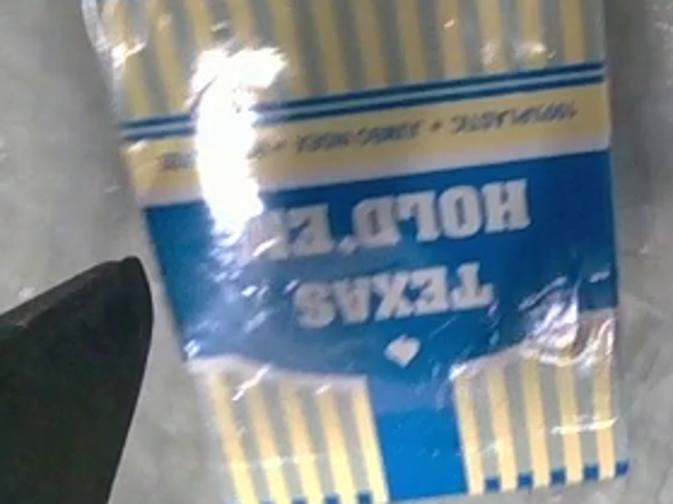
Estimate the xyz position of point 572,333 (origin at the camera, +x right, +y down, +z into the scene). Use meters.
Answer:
(0.035, 0.012, 0.152)

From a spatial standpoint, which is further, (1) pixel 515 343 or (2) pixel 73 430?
(1) pixel 515 343

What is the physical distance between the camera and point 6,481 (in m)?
0.109

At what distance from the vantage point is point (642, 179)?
162 mm

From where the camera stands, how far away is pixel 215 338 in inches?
6.15

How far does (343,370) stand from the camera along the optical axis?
15.7cm

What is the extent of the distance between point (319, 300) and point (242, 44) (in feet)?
0.128

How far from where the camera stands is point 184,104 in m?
0.139

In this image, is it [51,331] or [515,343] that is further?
[515,343]

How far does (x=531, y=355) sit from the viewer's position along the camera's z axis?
0.505 feet

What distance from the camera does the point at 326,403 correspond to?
16.1 centimetres

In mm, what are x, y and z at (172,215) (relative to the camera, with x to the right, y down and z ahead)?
(-22, -5, 147)

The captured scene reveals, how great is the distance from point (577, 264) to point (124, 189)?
2.85 inches

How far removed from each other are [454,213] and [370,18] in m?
0.030

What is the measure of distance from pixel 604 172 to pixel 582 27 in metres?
0.021

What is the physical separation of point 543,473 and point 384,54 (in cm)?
7.4

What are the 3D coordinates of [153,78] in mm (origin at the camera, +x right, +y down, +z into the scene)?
(-23, -23, 137)

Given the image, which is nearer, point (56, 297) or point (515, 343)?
point (56, 297)

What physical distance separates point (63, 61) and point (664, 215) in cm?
9.7

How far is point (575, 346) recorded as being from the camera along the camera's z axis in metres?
0.152

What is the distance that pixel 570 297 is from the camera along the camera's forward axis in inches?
5.85
